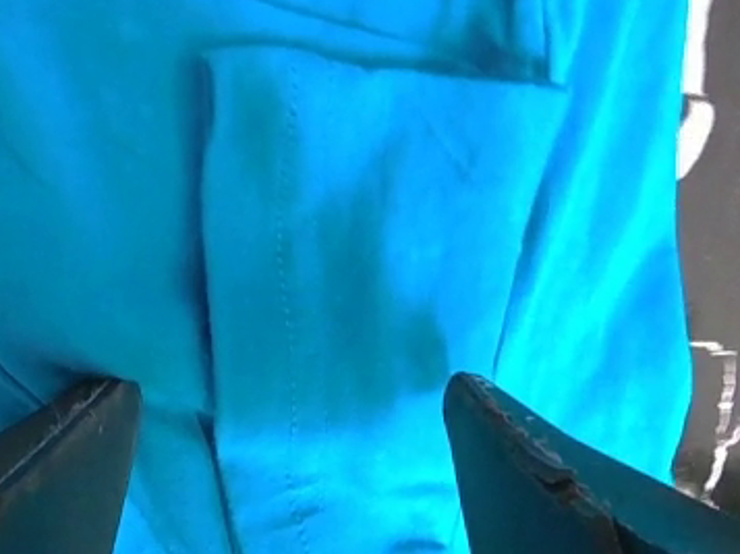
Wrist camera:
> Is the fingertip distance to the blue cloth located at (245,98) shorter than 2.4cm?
Nope
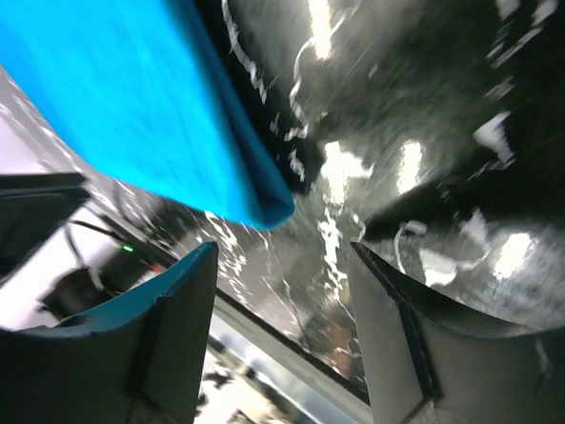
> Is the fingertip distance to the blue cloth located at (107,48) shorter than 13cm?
Yep
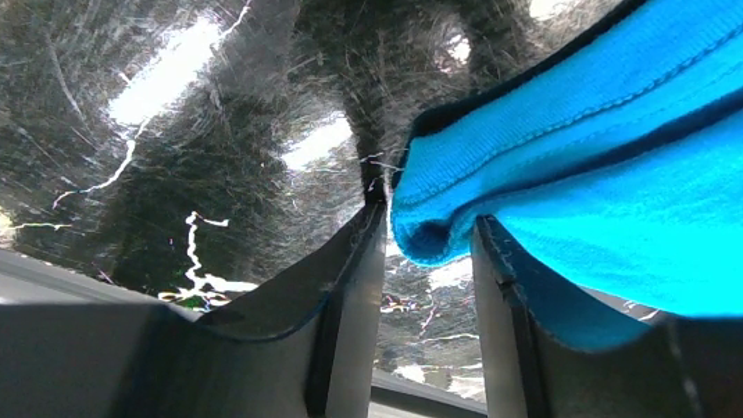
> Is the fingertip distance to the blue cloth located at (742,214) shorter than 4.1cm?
Nope
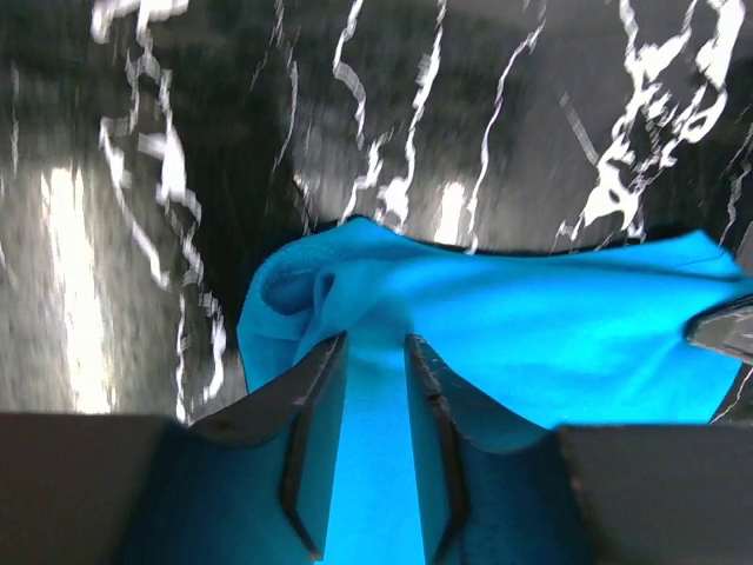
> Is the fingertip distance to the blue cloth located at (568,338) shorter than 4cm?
Nope
